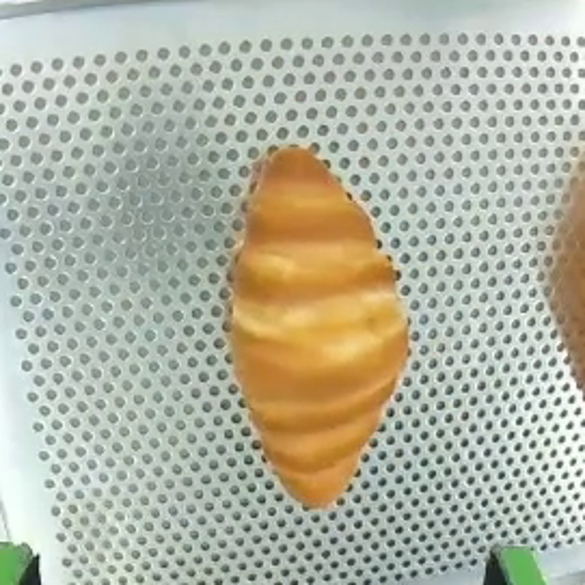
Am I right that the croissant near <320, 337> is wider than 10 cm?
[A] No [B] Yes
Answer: A
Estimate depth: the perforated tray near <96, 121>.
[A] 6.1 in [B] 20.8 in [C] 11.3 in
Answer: C
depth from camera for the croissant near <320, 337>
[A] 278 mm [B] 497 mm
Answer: A
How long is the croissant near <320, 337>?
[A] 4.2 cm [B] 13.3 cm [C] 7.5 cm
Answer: B
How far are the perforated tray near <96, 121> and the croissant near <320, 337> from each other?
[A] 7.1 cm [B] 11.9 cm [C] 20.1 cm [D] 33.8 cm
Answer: B
